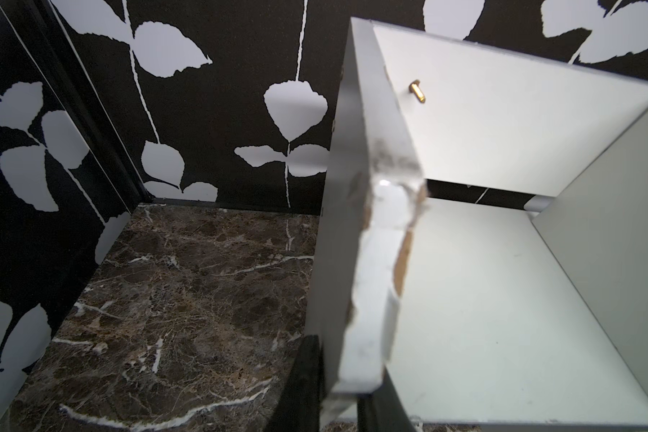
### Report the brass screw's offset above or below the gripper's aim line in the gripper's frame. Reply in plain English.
Moving 8.3 centimeters up aligns it.

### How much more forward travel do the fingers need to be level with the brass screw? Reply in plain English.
Close to 8.8 centimeters.

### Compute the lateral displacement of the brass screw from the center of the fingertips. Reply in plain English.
For the brass screw: 4.2 centimeters right.

